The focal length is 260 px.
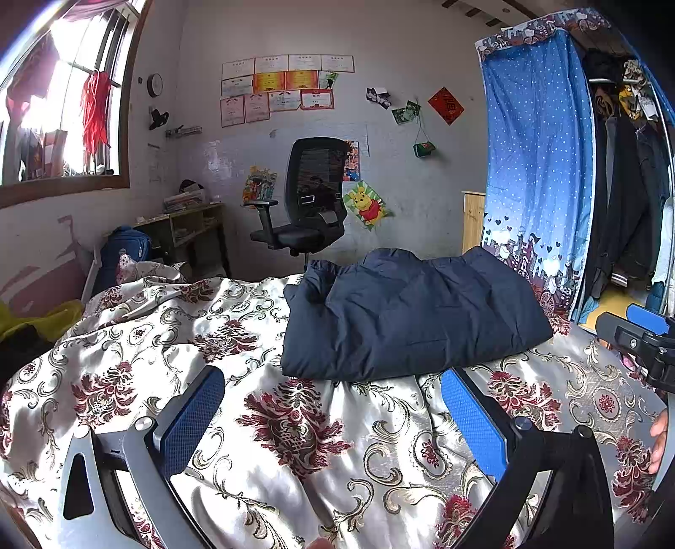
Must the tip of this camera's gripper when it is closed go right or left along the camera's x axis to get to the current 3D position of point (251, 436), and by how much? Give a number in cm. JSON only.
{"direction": "left", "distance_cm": 9.6}

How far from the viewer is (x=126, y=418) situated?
0.277 meters

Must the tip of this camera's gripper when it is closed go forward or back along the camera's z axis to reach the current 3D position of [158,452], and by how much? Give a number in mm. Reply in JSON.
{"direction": "back", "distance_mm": 77}

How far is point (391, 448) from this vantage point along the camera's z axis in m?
0.299

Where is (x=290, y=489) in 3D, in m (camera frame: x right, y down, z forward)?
(-0.043, 0.194, 0.202)

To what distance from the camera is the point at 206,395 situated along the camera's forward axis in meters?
0.087

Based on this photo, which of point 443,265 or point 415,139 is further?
point 415,139

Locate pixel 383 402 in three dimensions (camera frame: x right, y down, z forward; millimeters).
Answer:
(78, 170, 379)

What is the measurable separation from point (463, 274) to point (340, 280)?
270mm

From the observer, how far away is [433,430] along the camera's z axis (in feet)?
1.063

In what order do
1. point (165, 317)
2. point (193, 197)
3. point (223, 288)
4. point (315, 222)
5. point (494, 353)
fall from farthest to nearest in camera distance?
point (193, 197)
point (315, 222)
point (223, 288)
point (165, 317)
point (494, 353)

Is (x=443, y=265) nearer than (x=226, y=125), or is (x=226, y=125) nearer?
(x=443, y=265)

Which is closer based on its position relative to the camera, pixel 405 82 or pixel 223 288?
pixel 223 288

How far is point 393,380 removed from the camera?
404 millimetres

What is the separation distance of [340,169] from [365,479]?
147.3 cm

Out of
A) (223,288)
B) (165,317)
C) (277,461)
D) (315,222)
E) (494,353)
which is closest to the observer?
(277,461)

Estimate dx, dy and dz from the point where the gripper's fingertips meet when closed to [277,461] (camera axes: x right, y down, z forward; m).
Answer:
(-0.060, 0.145, 0.102)

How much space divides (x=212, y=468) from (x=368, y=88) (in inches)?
102.16

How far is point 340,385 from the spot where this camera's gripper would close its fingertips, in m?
0.303

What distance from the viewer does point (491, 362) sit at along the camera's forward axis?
0.417 m

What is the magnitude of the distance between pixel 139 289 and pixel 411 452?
791 millimetres

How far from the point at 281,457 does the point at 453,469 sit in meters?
0.204

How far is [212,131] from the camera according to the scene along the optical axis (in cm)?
169.4

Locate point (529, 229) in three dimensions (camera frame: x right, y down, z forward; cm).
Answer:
(88.6, -29.1, 90.6)

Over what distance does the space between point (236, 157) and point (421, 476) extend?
7.484 feet

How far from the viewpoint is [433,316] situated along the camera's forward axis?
404 mm

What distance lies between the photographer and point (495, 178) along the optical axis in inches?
40.12
